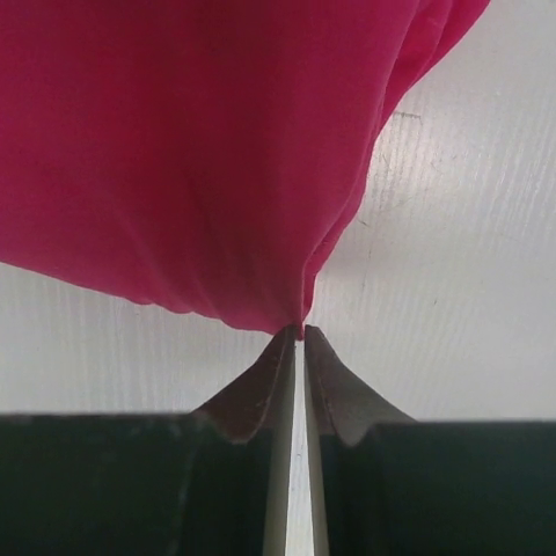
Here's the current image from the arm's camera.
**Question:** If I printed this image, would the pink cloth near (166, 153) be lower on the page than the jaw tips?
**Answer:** No

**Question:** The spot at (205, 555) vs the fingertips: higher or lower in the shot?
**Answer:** Lower

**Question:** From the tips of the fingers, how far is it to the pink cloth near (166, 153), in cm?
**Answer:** Approx. 7.0 cm

